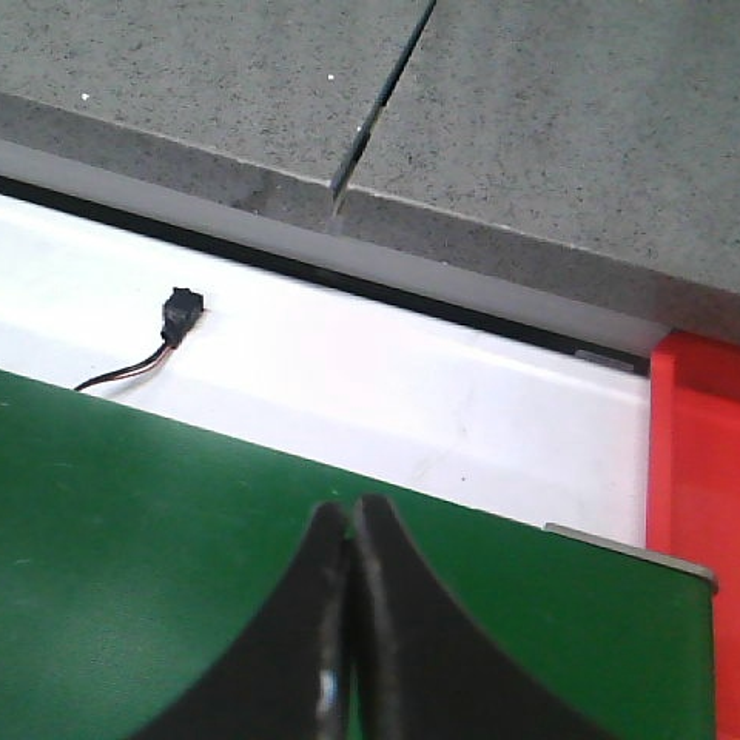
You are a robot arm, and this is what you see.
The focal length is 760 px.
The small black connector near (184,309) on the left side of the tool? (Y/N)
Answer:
Y
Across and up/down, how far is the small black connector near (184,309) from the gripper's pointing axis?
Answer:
left: 109 mm, down: 74 mm
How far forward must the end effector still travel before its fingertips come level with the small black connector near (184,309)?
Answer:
368 mm
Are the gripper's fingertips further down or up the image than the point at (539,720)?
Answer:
up
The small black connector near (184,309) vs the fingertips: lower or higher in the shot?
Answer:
higher
